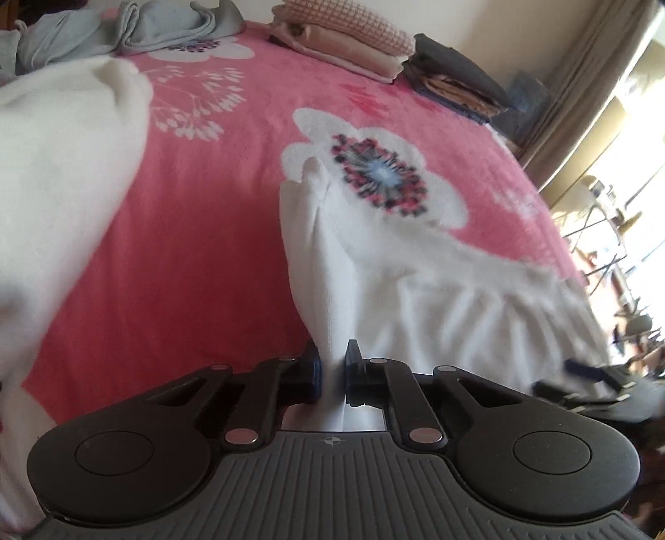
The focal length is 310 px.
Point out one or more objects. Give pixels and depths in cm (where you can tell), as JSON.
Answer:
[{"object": "garment", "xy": [62, 175]}, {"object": "white sweatshirt", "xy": [320, 266], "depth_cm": 15.4}]

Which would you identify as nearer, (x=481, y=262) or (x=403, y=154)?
(x=481, y=262)

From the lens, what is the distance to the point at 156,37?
12.54 inches

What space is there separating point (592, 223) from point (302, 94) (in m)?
2.174

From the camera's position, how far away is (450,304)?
25.9cm

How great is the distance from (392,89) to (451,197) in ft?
1.135

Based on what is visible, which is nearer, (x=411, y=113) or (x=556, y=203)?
(x=411, y=113)

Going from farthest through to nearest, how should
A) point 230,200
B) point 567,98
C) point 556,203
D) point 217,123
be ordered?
point 556,203 → point 567,98 → point 217,123 → point 230,200

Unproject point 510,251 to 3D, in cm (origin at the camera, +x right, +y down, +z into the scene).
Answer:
(23.7, -3.3, 37.3)

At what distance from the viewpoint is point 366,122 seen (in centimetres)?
41.1

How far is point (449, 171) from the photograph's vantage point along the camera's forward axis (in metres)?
0.425

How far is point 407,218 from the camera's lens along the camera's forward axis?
1.028 feet

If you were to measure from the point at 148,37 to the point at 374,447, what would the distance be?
551 mm

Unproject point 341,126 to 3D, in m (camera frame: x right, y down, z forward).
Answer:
(0.010, -0.191, 0.370)

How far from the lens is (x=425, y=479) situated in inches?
1.97

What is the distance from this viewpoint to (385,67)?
1.756 ft

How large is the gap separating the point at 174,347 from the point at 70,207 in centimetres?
10.0

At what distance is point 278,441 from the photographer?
62mm
